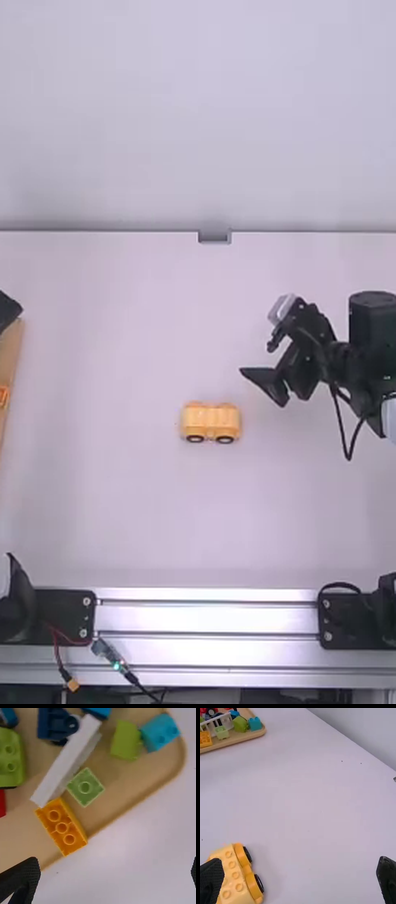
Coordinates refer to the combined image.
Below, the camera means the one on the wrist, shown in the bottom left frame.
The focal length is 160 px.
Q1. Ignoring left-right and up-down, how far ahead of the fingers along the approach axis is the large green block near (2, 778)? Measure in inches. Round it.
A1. 3 in

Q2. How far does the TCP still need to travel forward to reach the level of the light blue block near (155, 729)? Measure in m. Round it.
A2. 0.12 m

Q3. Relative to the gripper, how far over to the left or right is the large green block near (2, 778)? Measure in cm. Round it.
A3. 11 cm left

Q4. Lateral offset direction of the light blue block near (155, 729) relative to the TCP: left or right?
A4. right

